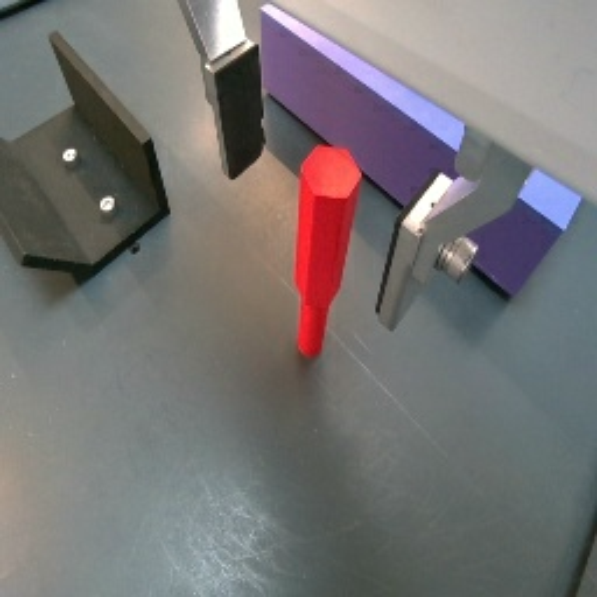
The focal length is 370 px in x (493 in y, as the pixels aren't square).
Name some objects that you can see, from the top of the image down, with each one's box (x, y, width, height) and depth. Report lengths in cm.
- purple rectangular block: [261, 5, 301, 291]; 25.0 cm
- black metal bracket: [0, 33, 170, 245]; 25.0 cm
- red hexagonal peg: [296, 147, 65, 210]; 13.1 cm

